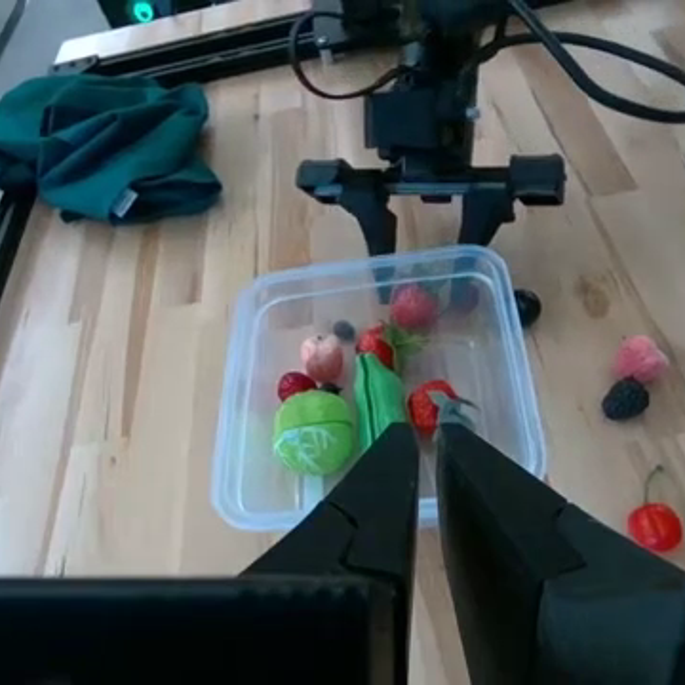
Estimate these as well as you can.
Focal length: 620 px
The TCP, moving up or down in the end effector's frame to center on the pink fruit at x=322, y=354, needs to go 4 inches down.
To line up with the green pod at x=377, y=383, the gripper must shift left.
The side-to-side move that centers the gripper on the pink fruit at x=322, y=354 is 2 inches left.
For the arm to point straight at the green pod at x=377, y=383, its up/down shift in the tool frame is 4 inches down.
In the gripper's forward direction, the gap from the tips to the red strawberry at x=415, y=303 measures 13 inches.
